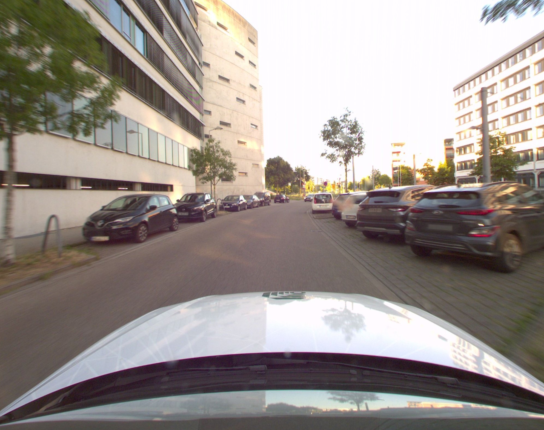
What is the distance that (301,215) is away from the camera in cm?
1848

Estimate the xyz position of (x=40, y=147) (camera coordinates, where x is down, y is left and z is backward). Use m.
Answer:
(-2.66, 9.14, -10.63)

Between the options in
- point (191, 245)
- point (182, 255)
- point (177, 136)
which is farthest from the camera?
point (177, 136)

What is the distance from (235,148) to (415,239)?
3509cm

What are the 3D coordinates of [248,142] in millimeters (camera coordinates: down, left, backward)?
(-11044, 3625, -40380)

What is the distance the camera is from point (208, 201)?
51.6 feet

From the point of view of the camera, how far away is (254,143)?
4181cm

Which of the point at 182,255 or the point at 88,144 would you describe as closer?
the point at 182,255

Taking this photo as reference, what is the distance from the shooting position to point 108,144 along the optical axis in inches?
573

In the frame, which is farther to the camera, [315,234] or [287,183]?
[287,183]

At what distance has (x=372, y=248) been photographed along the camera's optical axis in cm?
722

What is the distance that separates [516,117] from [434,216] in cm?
5346

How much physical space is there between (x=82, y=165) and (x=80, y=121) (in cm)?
775

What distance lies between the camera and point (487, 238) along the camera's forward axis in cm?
444

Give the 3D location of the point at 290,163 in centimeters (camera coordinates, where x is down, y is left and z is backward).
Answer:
(-1322, -472, -6786)

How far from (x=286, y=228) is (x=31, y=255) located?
328 inches

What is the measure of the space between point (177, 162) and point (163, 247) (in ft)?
57.9

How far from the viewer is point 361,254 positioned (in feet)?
21.6

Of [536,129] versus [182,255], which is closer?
[182,255]

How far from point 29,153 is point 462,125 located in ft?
221

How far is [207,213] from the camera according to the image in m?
15.5

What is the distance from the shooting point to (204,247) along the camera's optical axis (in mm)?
7966

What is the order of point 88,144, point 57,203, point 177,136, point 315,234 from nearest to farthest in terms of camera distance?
1. point 315,234
2. point 57,203
3. point 88,144
4. point 177,136
